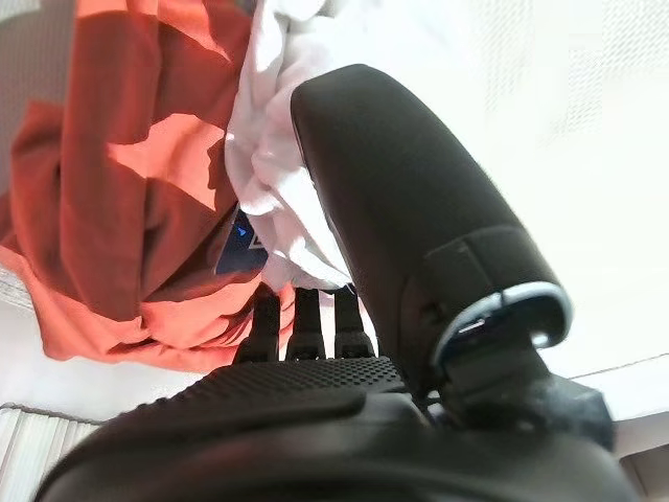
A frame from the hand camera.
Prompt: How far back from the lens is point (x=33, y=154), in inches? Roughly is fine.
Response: 6 inches

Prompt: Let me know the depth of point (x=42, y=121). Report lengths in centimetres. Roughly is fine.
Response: 15 centimetres

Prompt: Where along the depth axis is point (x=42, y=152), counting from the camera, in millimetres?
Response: 151 millimetres

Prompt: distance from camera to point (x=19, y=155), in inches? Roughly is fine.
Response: 6 inches

